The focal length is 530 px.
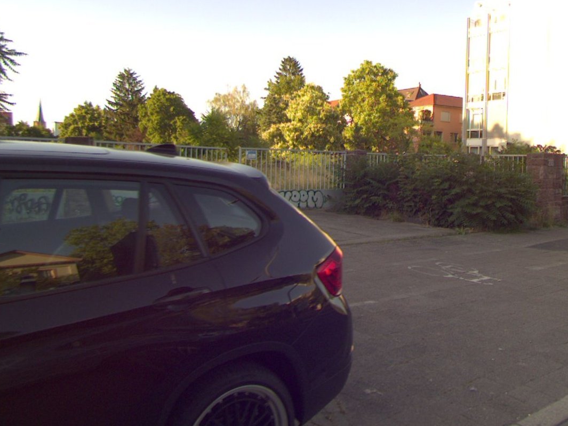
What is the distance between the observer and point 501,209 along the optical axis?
36.9 ft

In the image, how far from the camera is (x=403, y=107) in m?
57.9

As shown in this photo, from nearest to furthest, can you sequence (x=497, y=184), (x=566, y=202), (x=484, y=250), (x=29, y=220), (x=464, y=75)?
(x=29, y=220), (x=484, y=250), (x=497, y=184), (x=566, y=202), (x=464, y=75)

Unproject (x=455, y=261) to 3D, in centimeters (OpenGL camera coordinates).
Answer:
(262, -71, -791)

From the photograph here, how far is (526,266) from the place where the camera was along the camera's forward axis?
25.3 feet

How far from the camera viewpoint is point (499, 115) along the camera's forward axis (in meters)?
50.2

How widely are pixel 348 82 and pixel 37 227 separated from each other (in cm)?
6011

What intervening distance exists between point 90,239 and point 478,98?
2180 inches

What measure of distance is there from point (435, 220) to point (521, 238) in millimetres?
2141

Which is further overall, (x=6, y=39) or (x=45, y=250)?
(x=6, y=39)

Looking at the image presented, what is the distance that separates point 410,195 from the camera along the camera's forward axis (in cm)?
1289

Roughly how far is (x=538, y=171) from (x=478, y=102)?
42.7m

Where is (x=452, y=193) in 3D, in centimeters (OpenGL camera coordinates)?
(381, 42, -1164)

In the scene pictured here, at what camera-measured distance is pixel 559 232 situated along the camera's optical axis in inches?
443

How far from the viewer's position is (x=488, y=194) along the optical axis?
11.4 m

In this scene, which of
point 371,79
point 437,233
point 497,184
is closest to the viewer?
point 437,233

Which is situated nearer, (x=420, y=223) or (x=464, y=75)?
(x=420, y=223)

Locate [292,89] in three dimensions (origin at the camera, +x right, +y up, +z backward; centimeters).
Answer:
(139, 1765, -7742)

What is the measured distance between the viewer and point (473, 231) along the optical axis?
11.0 m

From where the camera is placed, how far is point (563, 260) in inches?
324

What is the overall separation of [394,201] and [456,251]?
4.62 m

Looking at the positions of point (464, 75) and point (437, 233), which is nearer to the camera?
point (437, 233)

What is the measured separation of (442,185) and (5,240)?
396 inches
